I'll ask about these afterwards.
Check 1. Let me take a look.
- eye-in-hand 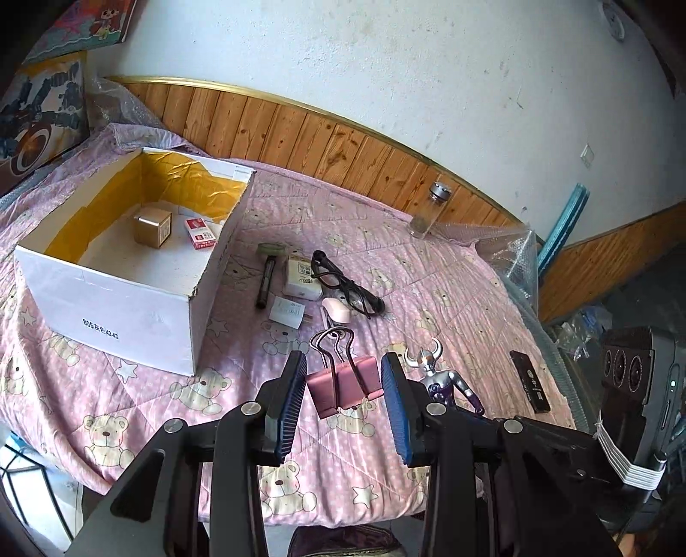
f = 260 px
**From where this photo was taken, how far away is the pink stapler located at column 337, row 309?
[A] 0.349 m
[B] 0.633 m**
A

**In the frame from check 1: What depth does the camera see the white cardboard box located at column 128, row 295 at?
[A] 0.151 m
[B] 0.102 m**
A

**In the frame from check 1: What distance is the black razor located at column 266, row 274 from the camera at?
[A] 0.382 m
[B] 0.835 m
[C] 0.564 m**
A

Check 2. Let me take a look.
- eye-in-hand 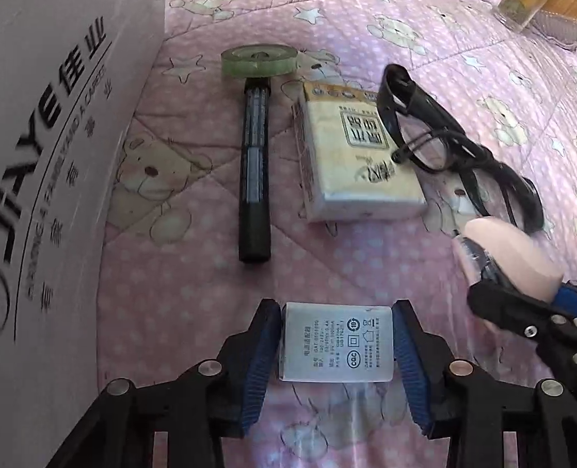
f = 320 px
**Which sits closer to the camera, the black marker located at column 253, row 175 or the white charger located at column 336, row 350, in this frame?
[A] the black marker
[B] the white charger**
B

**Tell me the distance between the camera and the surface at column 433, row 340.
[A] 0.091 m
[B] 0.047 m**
A

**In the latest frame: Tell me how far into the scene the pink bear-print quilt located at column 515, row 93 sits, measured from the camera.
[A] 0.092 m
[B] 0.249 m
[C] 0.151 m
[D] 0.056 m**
B

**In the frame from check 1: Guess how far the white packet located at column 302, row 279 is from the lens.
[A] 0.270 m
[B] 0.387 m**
B

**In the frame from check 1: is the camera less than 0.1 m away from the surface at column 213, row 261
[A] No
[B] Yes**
A

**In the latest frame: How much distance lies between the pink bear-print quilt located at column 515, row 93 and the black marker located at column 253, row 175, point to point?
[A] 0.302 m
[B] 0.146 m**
A

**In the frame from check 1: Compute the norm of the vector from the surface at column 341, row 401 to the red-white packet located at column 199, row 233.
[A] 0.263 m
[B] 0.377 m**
B

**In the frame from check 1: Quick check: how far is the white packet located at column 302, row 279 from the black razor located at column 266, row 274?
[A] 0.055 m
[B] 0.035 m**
A

